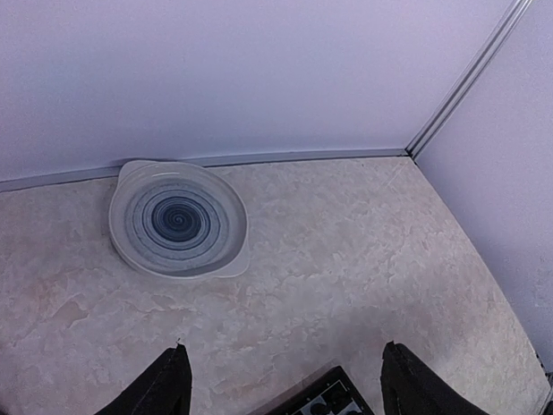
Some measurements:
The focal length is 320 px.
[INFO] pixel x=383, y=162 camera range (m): 0.703
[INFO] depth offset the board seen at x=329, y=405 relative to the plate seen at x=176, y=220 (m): -0.094
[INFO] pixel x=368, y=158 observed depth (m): 0.687
